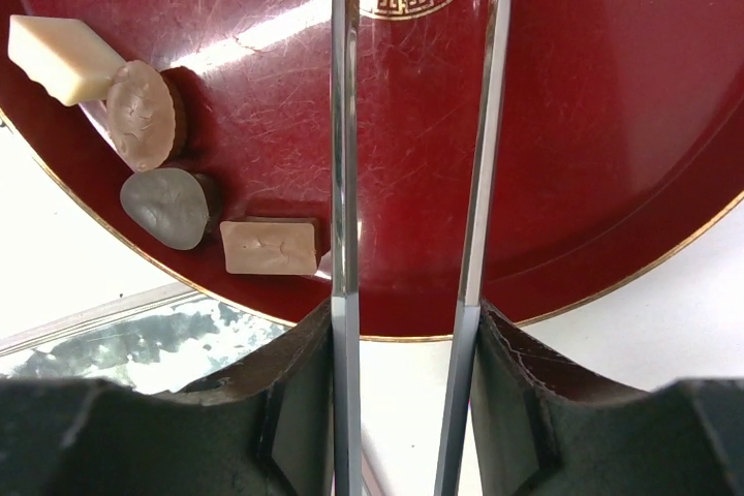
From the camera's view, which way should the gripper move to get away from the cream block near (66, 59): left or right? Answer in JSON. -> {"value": "right"}
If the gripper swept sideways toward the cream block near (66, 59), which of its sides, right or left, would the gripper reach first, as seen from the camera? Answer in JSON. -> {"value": "right"}
